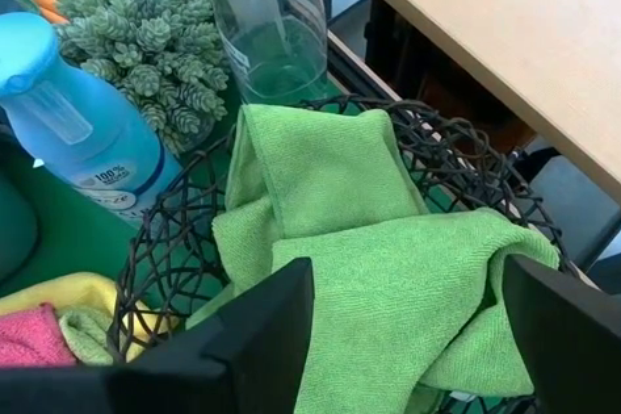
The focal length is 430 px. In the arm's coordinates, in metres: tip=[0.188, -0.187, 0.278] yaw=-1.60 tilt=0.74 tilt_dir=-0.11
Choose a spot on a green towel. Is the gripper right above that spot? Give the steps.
Green towel: at (412, 339)
Where the gripper would land: (362, 339)
Gap right in the picture ≈ 0.030 m
Gap up in the picture ≈ 0.000 m
Picture right, in the arm's axes = (cos(yaw), sin(yaw)) = (cos(-1.60), sin(-1.60)) = (-0.029, -1.000)
Picture up, in the arm's axes = (-sin(yaw), cos(yaw)) = (1.000, -0.029)
Move = gap right × picture right + gap up × picture up = 0.030 × (-0.029, -1.000) + 0.000 × (1.000, -0.029) = (-0.001, -0.030) m
New position = tip + move = (0.188, -0.187) + (-0.001, -0.030) = (0.187, -0.217) m
Length of the move = √((-0.001)² + (-0.030)²) = 0.030 m
Lined up (within 0.02 m)? 0.030 ≥ 0.02, so no
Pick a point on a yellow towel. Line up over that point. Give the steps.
Yellow towel: at (80, 288)
Where the gripper would land: (362, 339)
Gap right in the picture ≈ -0.222 m
Gap up in the picture ≈ 0.043 m
Picture right, in the arm's axes = (cos(yaw), sin(yaw)) = (cos(-1.60), sin(-1.60)) = (-0.029, -1.000)
Picture up, in the arm's axes = (-sin(yaw), cos(yaw)) = (1.000, -0.029)
Move = gap right × picture right + gap up × picture up = -0.222 × (-0.029, -1.000) + 0.043 × (1.000, -0.029) = (0.049, 0.221) m
New position = tip + move = (0.188, -0.187) + (0.049, 0.221) = (0.237, 0.034) m
Length of the move = √(0.049² + 0.221²) = 0.226 m
Lined up to begin with (within 0.02 m)? 0.226 ≥ 0.02, so no
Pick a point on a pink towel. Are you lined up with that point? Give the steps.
Pink towel: at (19, 339)
Where the gripper would land: (362, 339)
Gap right in the picture ≈ -0.241 m
Gap up in the picture ≈ 0.001 m
Picture right, in the arm's axes = (cos(yaw), sin(yaw)) = (cos(-1.60), sin(-1.60)) = (-0.029, -1.000)
Picture up, in the arm's axes = (-sin(yaw), cos(yaw)) = (1.000, -0.029)
Move = gap right × picture right + gap up × picture up = -0.241 × (-0.029, -1.000) + 0.001 × (1.000, -0.029) = (0.008, 0.241) m
New position = tip + move = (0.188, -0.187) + (0.008, 0.241) = (0.196, 0.054) m
Length of the move = √(0.008² + 0.241²) = 0.241 m
Lined up (within 0.02 m)? 0.241 ≥ 0.02, so no
